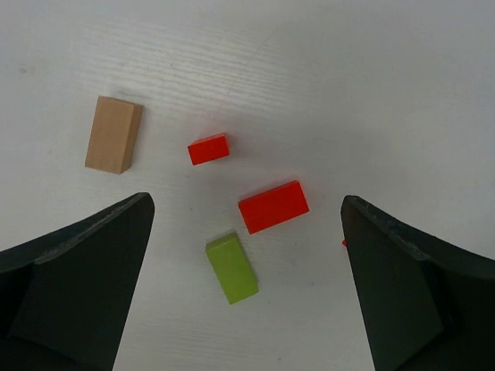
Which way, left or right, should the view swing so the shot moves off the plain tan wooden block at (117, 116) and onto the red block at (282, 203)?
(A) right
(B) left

(A) right

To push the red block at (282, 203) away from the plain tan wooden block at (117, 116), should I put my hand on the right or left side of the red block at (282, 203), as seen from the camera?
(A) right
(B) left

(B) left

